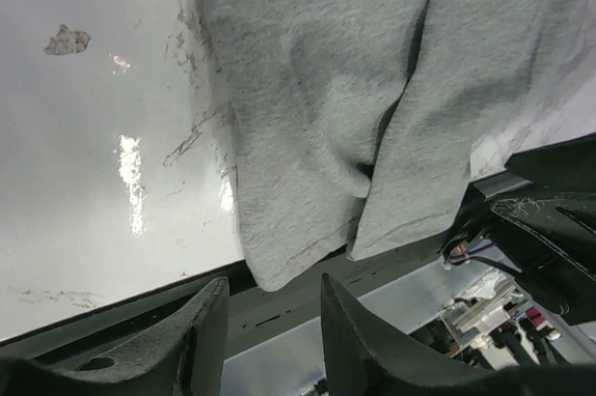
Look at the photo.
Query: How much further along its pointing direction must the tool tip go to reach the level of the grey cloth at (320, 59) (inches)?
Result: approximately 2.2 inches
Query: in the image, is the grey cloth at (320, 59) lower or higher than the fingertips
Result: higher
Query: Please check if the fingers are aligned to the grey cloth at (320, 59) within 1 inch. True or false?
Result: false
